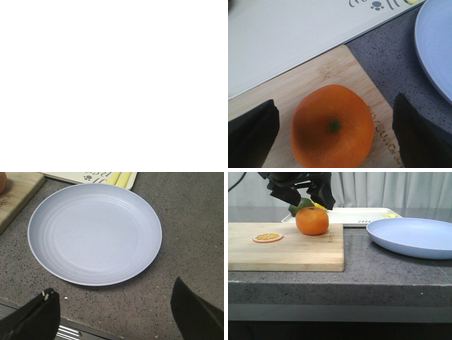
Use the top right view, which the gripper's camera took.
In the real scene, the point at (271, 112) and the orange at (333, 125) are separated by 5.5 cm, point to point.
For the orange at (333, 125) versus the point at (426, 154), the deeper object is the orange at (333, 125).
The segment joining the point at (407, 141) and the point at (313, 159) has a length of 7.2 cm.
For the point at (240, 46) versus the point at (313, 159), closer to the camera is the point at (313, 159).
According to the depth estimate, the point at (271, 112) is 9.2 cm from the camera.
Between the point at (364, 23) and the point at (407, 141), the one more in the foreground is the point at (407, 141).
